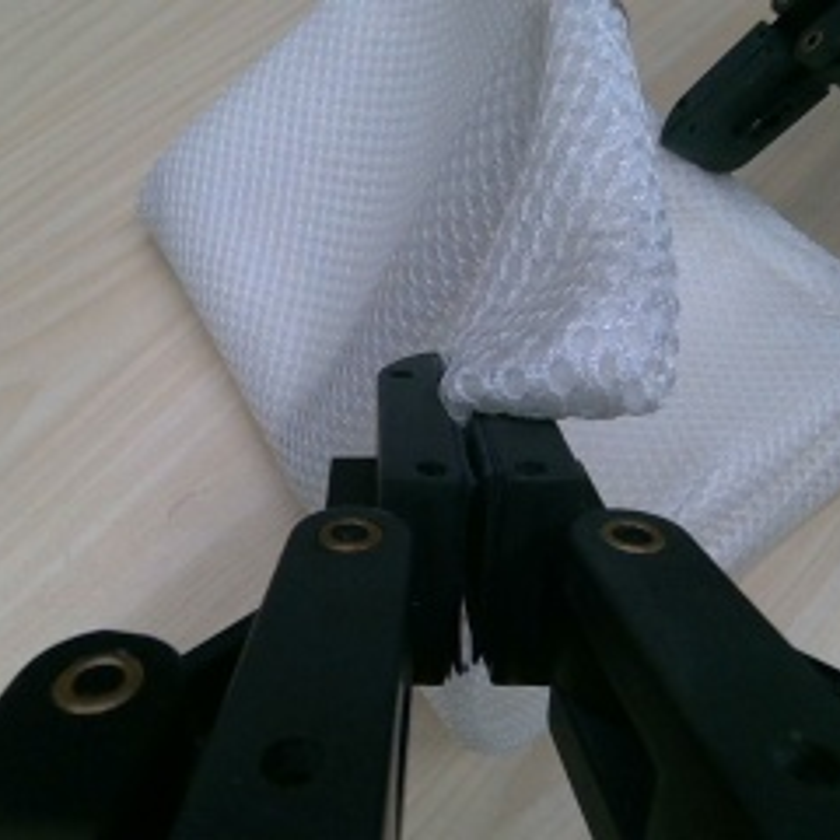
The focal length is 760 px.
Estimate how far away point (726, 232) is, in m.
0.24
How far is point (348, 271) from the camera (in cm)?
21.4
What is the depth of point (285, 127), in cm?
23.1
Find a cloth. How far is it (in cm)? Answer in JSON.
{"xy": [582, 306], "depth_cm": 10.0}
